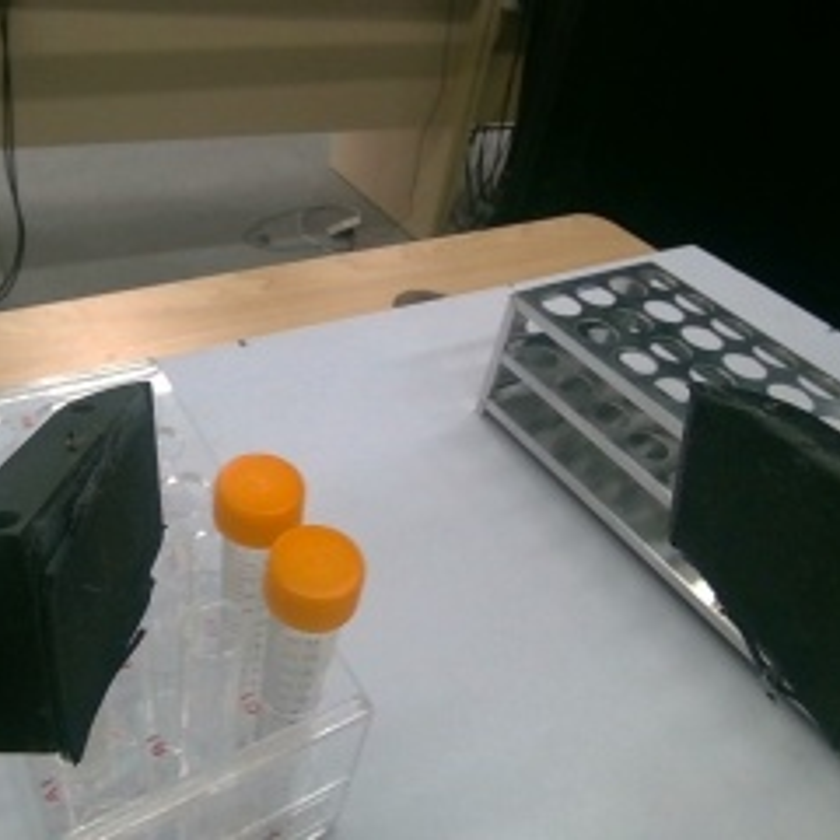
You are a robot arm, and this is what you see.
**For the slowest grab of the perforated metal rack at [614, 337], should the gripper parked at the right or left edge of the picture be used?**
left

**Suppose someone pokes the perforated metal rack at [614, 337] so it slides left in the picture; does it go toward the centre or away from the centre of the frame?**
toward the centre

